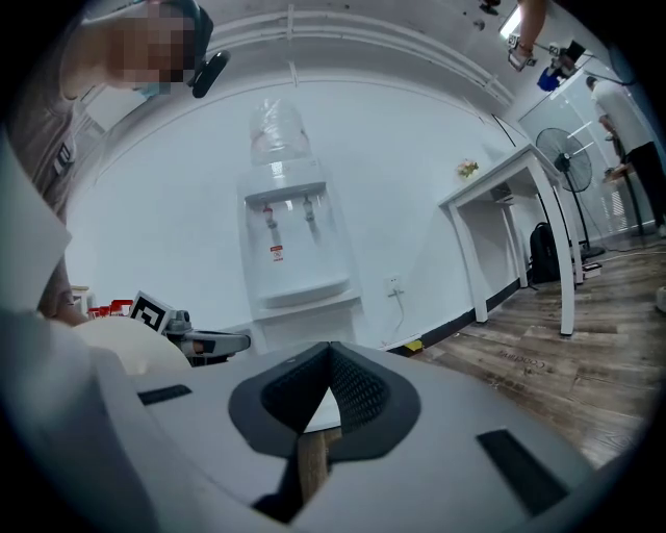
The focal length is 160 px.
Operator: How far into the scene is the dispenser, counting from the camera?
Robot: The depth is 43.1 cm.
